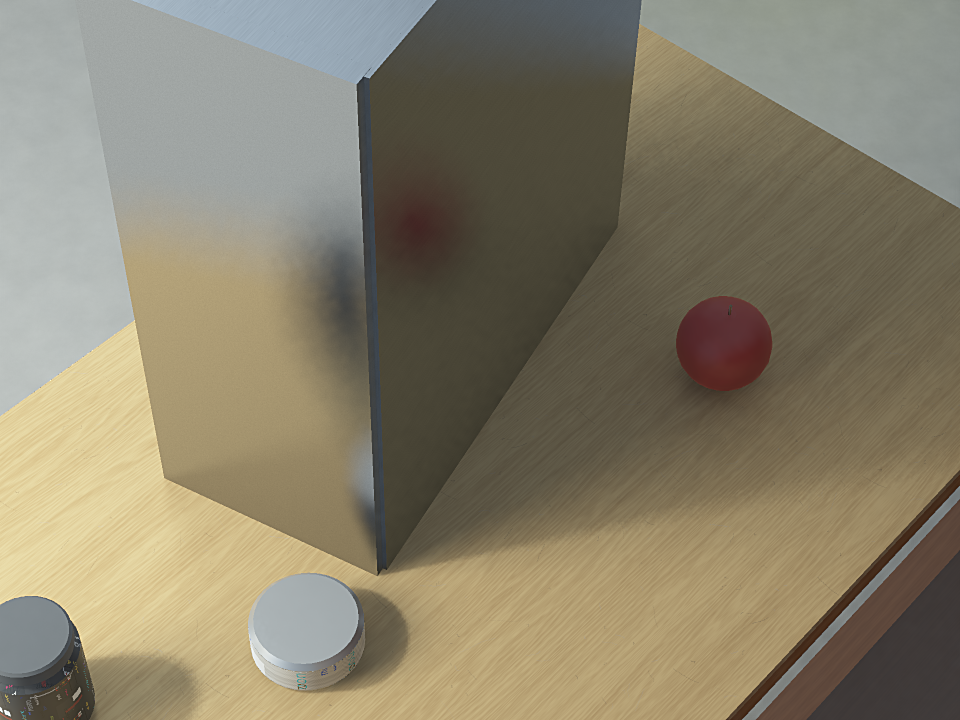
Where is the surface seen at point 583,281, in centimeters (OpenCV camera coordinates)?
(9.1, -6.9, 163.1)

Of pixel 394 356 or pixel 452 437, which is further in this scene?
pixel 452 437

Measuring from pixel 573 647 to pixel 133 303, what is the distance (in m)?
0.412

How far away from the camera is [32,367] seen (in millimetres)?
2486

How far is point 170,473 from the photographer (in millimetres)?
1475

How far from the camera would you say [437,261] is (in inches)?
50.09

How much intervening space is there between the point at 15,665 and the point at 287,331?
291 millimetres

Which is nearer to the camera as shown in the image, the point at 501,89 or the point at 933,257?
the point at 501,89

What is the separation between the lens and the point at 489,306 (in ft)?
4.650

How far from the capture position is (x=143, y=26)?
1104 millimetres

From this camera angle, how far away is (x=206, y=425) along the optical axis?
4.576ft

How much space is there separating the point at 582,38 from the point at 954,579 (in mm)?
500

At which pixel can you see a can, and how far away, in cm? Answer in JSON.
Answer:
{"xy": [306, 631], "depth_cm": 135.5}

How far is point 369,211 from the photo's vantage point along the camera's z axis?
113.6cm

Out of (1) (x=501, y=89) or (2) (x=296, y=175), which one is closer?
(2) (x=296, y=175)

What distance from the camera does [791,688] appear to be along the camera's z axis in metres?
1.012

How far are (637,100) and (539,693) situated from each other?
2.155ft

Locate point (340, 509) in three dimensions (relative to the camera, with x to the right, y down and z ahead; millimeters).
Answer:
(-104, 111, 1385)
